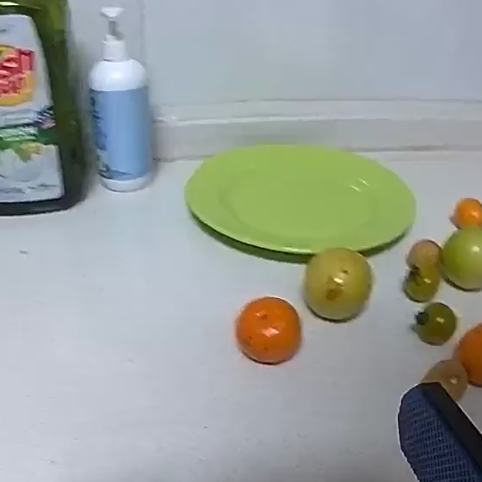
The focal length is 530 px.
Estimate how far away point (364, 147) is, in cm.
61.9
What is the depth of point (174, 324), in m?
0.36
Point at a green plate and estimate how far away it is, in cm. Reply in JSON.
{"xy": [299, 200], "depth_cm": 50.5}
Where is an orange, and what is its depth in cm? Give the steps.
Pixel: (270, 324)
Opposite edges: (268, 297), (268, 363)
Size in pixels = 363 − 297 = 66 px
Real size ≈ 4.1 cm
Distance from the camera = focal length × real size ÷ size in pixels = 530 × 4.1 ÷ 66 = 32.9 cm
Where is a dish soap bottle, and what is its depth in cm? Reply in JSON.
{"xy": [12, 56], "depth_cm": 42.5}
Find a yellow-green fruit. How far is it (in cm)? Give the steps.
Pixel: (337, 281)
Opposite edges: (337, 249), (337, 320)
Size in pixels = 320 − 249 = 71 px
Real size ≈ 4.8 cm
Distance from the camera = focal length × real size ÷ size in pixels = 530 × 4.8 ÷ 71 = 35.8 cm
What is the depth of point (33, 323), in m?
0.37
